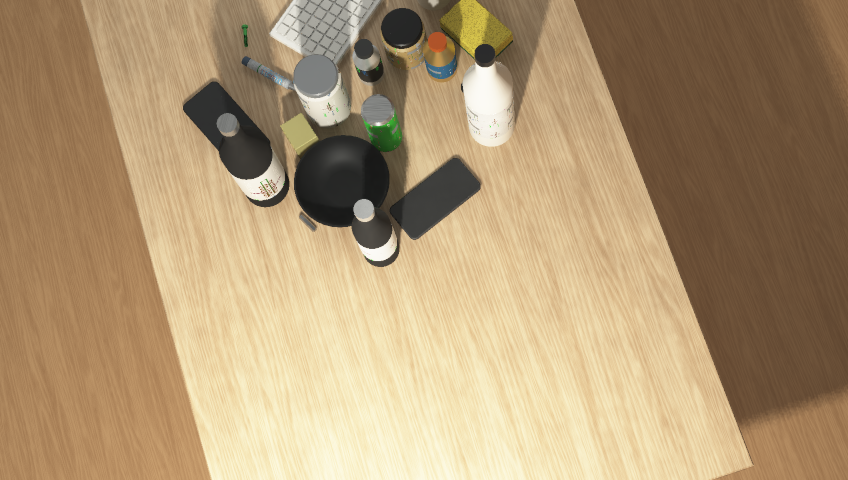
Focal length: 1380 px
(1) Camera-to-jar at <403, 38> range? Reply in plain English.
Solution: About 2.22 metres from the camera.
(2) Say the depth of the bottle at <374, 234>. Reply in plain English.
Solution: The bottle at <374, 234> sits about 2.07 metres away.
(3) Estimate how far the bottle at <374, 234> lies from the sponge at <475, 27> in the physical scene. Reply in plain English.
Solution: Somewhere around 0.43 metres.
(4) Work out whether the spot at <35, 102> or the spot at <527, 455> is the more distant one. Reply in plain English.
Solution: The farther one is the spot at <35, 102>.
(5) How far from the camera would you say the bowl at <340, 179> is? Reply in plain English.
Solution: It's 2.26 metres away.
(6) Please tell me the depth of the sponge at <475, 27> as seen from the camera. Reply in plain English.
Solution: Approximately 2.28 metres.
